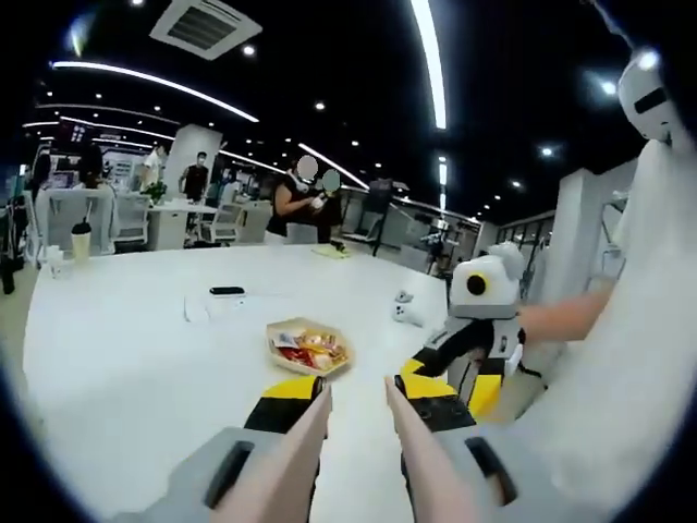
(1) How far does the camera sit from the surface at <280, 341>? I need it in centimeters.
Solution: It's roughly 45.1 centimeters from the lens.
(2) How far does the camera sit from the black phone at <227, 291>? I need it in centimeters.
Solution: It's roughly 62.9 centimeters from the lens.
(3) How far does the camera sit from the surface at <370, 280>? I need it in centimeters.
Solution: It's roughly 128.7 centimeters from the lens.
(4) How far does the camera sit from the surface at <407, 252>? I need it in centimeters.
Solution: It's roughly 526.6 centimeters from the lens.
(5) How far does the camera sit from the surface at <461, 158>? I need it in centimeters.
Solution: It's roughly 374.3 centimeters from the lens.
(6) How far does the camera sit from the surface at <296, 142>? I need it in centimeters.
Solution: It's roughly 487.1 centimeters from the lens.
